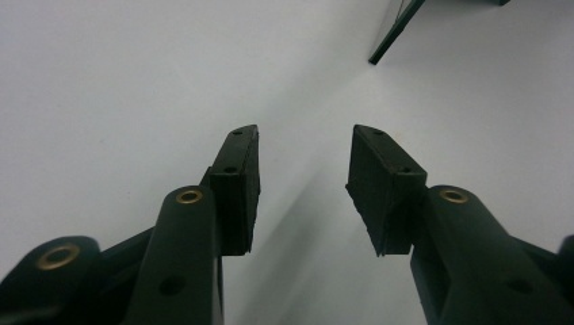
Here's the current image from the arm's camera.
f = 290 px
Depth estimate for the spot at (390, 33), please. [inches] Round it. Answer in JSON.
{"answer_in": 7}
What is the Euclidean distance between the spot at (215, 137) and the spot at (284, 38)? [inches] Round it. Answer in JSON.
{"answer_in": 3}
Nearer to camera: the spot at (542, 243), or the spot at (127, 119)? Answer in JSON.
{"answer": "spot at (542, 243)"}
What is the depth value of the panel @ (395, 34)? [inches] Round it. Answer in JSON.
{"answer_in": 7}
please estimate depth for the spot at (554, 187)
[inches] Round it. Answer in JSON.
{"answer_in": 6}
From this vantage point, how far off is the spot at (366, 244)? [inches] Round it. Answer in JSON.
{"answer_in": 5}
Checking: how far is the spot at (215, 137) from my camera right now? [inches] Round it. Answer in JSON.
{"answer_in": 6}
